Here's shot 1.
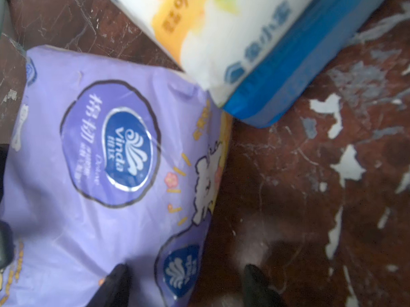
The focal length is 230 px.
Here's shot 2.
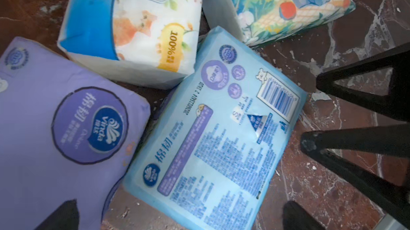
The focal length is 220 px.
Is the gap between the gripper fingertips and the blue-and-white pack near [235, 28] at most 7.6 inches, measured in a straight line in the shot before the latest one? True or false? True.
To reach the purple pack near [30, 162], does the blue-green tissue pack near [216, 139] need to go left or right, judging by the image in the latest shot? Left.
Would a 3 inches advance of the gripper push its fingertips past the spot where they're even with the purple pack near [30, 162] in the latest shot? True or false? True.
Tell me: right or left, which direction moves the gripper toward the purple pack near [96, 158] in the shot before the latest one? Left.
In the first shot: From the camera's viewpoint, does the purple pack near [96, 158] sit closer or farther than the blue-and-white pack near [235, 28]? Farther.
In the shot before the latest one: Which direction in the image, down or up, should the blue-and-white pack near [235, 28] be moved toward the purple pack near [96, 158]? Down.
